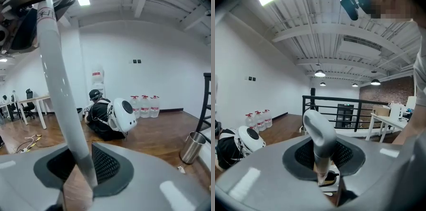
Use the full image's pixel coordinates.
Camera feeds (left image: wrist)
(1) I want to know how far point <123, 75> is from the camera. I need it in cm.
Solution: About 179.2 cm from the camera.
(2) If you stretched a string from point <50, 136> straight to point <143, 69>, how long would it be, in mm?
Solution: Around 2585 mm, point to point.
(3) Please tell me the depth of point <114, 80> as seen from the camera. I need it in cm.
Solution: I'd estimate 183.6 cm.
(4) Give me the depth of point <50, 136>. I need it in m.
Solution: 1.014 m.
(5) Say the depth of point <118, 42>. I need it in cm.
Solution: I'd estimate 155.1 cm.
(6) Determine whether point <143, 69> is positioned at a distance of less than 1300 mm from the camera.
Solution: nope
